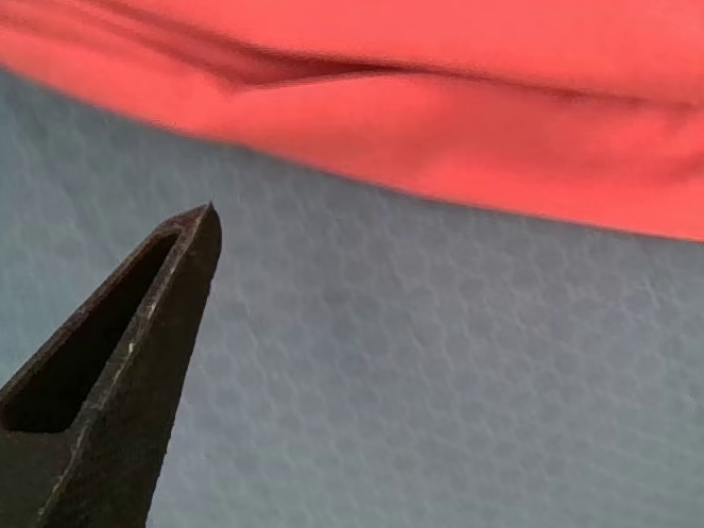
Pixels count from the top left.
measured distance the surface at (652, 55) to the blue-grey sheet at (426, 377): 9.6 cm.
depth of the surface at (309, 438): 18.4 cm.
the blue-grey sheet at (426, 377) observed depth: 18.1 cm.
